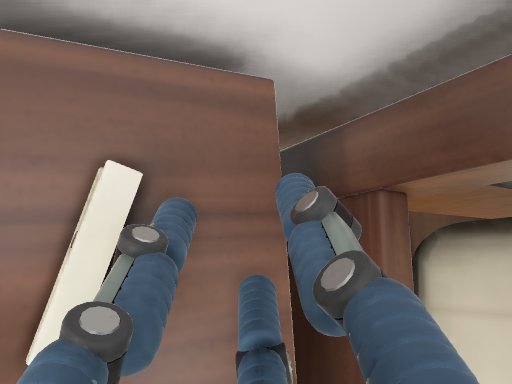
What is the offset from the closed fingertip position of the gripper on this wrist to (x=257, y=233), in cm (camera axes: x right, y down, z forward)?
(0.6, 0.1, 7.2)

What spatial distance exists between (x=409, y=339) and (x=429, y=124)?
0.217 metres

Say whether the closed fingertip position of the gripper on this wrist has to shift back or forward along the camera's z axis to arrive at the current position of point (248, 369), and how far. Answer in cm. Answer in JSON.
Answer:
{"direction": "back", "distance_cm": 2.9}

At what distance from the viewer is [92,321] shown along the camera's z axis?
93 mm

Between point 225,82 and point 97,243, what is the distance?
0.114 metres

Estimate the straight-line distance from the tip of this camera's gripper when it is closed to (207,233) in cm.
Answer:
6.0

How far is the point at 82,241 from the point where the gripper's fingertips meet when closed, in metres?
0.067

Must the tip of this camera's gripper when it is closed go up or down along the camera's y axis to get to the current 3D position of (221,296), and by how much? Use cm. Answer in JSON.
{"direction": "down", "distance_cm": 3.2}

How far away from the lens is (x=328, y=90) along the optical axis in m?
0.343

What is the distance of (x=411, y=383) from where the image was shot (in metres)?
0.061

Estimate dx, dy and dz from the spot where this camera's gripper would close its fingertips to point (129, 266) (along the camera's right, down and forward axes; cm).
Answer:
(-3.1, 0.0, -4.3)

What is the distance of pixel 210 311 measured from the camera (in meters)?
0.217

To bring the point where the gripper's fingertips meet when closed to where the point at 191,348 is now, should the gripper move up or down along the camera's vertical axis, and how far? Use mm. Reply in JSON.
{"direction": "down", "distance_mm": 54}

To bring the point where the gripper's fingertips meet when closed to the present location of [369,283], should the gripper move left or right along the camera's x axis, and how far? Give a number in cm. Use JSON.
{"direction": "right", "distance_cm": 2.7}

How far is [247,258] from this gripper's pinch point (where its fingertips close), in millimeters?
68

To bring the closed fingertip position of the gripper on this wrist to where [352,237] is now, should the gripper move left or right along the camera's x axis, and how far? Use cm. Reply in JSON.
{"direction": "right", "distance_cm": 3.0}

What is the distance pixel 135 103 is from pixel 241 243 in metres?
0.089

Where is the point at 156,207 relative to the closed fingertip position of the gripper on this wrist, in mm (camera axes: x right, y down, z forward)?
(-43, -14, 45)

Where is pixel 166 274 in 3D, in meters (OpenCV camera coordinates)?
(-0.025, 0.023, 0.122)

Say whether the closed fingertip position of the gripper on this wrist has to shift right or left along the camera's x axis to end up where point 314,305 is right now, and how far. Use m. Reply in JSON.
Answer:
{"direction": "right", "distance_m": 0.018}
